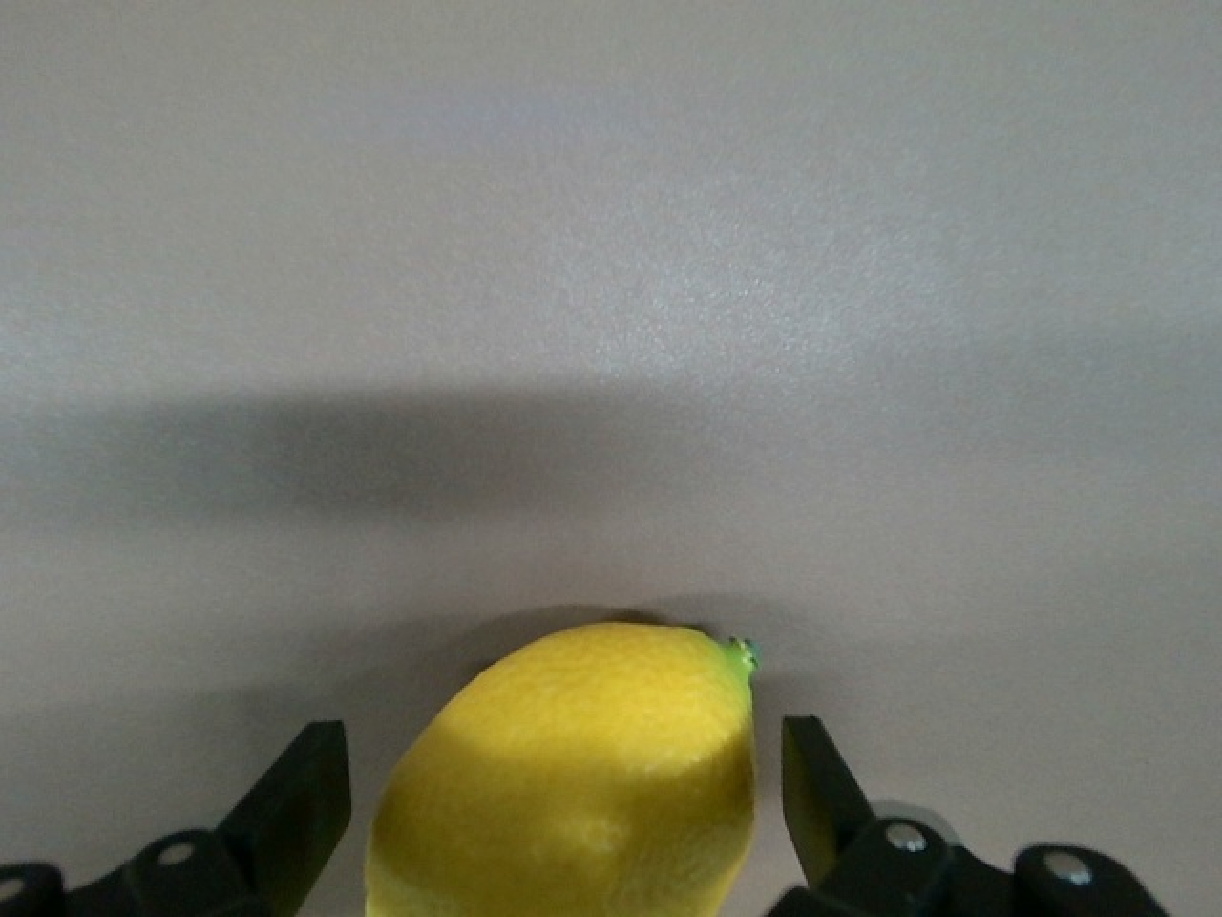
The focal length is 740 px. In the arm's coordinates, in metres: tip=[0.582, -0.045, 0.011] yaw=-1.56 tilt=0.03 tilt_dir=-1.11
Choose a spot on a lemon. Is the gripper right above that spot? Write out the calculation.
Lemon: at (568, 774)
Where the gripper would land: (567, 730)
Error right in the image ≈ 0.001 m
Error up in the image ≈ 0.010 m (as if seen from straight overhead; perspective puts the point's pixel below the landing spot)
Image right, in the arm's axes = (cos(yaw), sin(yaw)) = (cos(-1.56), sin(-1.56)) = (0.011, -1.000)
Image up, in the arm's axes = (-sin(yaw), cos(yaw)) = (1.000, 0.011)
Move = error right · image right + error up · image up = 0.001 · (0.011, -1.000) + 0.010 · (1.000, 0.011) = (0.010, -0.001) m
Target = tip + move = (0.582, -0.045) + (0.010, -0.001) = (0.592, -0.046) m
Distance to move = √(0.010² + (-0.001)²) = 0.010 m
Lined up (within 0.02 m)? 0.010 < 0.02, so yes
